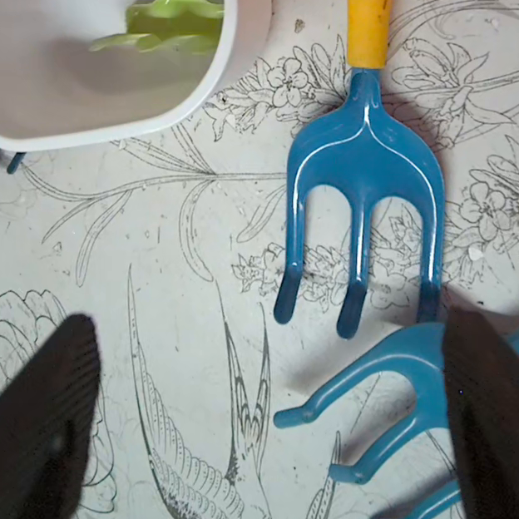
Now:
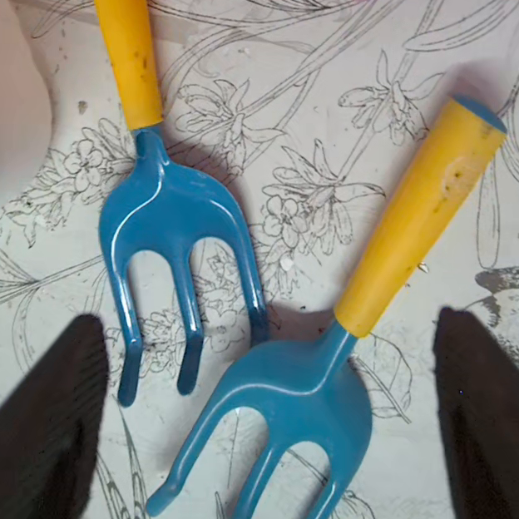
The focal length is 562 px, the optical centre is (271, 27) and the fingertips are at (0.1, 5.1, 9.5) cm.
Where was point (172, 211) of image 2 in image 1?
[367, 159]
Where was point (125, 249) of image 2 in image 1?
[309, 178]
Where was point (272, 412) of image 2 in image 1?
[424, 389]
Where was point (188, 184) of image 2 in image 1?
[392, 138]
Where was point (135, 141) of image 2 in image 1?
[351, 79]
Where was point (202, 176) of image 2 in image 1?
[412, 136]
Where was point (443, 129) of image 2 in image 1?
out of view
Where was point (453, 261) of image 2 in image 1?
out of view
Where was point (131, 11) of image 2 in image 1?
out of view
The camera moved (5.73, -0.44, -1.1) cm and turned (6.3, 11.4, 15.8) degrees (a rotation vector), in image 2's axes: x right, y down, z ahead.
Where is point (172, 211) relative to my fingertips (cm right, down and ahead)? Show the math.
Same point in image 1: (367, 159)
Lens distortion: small
With the camera's turn undone = (367, 159) rotated by (-6.3, -11.4, -15.8) degrees = (298, 206)
Disparity in x = 298 - 172 = 126 px
Pixels from centre = 298 - 271 = 27 px
Depth = (focal length × move right - pixels from centre × move ahead) / disparity = (562 × 5.73 - 27 × (-1.1)) / 126 = (3220.26 - (-29.7)) / 126 = 3249.96 / 126 = 25.8 cm
Right of the camera ≈ -4.5 cm
Down from the camera ≈ 7.9 cm
Offset = (right, down, depth) - fingertips = (-4.5, 7.9, 25.8) - (0.1, 5.1, 9.5) = (-4.6, 2.8, 16.3) cm
Between the fingers? no
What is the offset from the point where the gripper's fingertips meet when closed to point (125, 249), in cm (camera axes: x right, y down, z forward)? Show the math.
Same point in image 1: (309, 178)
Lens distortion: small
With the camera's turn undone = (309, 178) rotated by (-6.3, -11.4, -15.8) degrees = (247, 244)
Disparity in x = 247 - 125 = 122 px
Pixels from centre = 247 - 271 = -24 px
Depth = (focal length × move right - pixels from centre × move ahead) / disparity = (562 × 5.73 - (-24) × (-1.1)) / 122 = (3220.26 - 26.4) / 122 = 3193.86 / 122 = 26.2 cm
Right of the camera ≈ -6.8 cm
Down from the camera ≈ 9.6 cm
Offset = (right, down, depth) - fingertips = (-6.8, 9.6, 26.2) - (0.1, 5.1, 9.5) = (-6.9, 4.5, 16.7) cm
Between the fingers? no
